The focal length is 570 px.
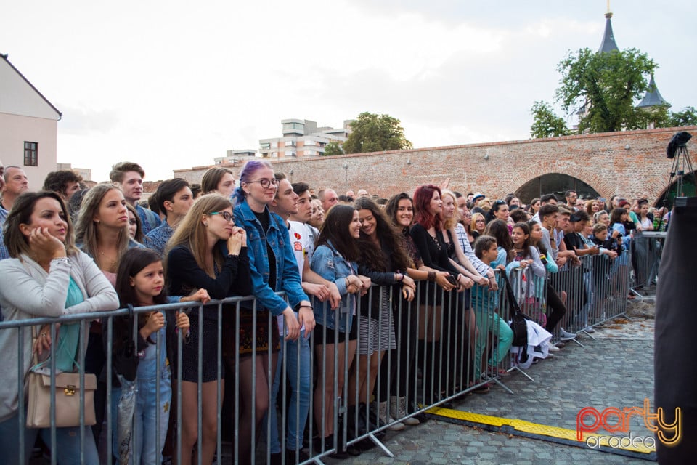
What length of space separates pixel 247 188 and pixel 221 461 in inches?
79.7

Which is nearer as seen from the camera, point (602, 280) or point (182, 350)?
point (182, 350)

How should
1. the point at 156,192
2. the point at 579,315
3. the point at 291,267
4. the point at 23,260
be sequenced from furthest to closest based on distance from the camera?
1. the point at 579,315
2. the point at 156,192
3. the point at 291,267
4. the point at 23,260

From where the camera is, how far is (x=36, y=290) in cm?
280

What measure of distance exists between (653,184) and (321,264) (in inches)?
1013

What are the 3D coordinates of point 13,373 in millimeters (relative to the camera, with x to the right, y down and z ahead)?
(-1615, 681, 2752)

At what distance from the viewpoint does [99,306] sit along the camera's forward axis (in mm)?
3043

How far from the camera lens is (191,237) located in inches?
143

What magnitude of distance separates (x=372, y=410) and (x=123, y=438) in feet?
7.87

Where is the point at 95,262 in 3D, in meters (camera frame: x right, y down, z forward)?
(-1.60, 0.19, 3.61)

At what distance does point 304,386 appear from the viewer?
13.7 ft

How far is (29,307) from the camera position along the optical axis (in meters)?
2.77

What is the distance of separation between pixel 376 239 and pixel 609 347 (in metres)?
4.69

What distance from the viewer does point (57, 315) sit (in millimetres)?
2803

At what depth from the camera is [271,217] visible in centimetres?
411

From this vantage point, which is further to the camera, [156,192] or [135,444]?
[156,192]

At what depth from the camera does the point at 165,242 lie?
4.61 metres

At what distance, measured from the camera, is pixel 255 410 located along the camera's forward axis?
373 cm

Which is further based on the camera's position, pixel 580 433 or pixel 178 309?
pixel 580 433

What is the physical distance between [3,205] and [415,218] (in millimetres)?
4047

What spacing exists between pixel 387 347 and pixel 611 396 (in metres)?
2.61

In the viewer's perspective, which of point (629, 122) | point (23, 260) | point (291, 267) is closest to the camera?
point (23, 260)

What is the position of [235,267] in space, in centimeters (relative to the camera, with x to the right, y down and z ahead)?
(-71, 22, 357)
